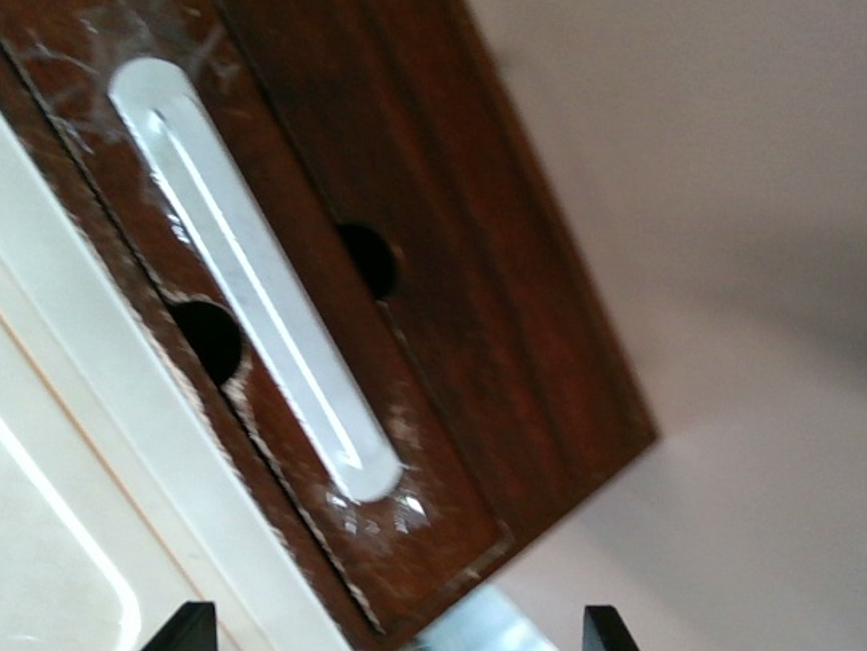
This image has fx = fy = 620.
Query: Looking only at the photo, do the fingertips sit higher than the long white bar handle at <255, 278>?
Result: No.
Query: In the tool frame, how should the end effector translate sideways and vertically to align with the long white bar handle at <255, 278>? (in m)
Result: It's 0.062 m left and 0.079 m up in the gripper's frame.
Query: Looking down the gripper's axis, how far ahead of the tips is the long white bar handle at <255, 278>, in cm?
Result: Something like 10.1 cm.
